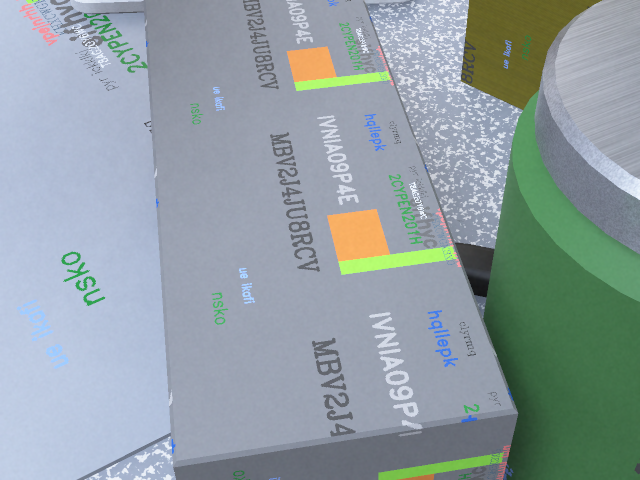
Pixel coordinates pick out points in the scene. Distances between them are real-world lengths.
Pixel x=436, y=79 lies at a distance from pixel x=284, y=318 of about 20.0 centimeters.
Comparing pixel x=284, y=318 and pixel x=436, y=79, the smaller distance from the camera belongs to pixel x=284, y=318.
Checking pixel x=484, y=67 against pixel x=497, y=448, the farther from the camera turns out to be pixel x=484, y=67.
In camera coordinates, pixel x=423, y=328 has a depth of 19.4 centimeters.
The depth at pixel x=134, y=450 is 25.5 centimeters.
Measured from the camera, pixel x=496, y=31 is 34.3 centimeters away.
